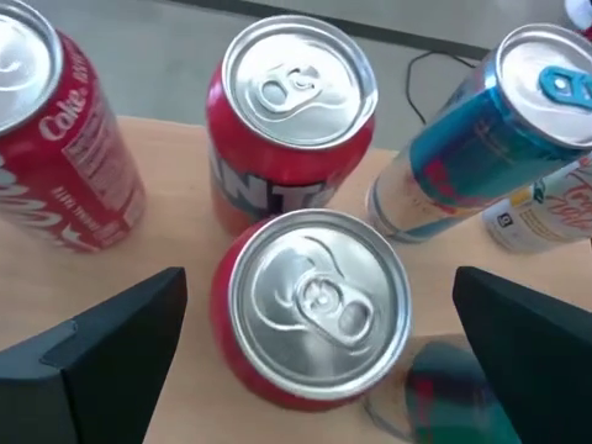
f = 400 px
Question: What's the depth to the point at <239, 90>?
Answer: 13.3 centimeters

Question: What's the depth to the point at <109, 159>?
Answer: 16.1 centimeters

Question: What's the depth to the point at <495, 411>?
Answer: 11.9 centimeters

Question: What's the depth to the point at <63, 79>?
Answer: 12.6 centimeters

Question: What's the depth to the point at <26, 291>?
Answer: 21.1 centimeters

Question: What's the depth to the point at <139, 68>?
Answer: 130.0 centimeters

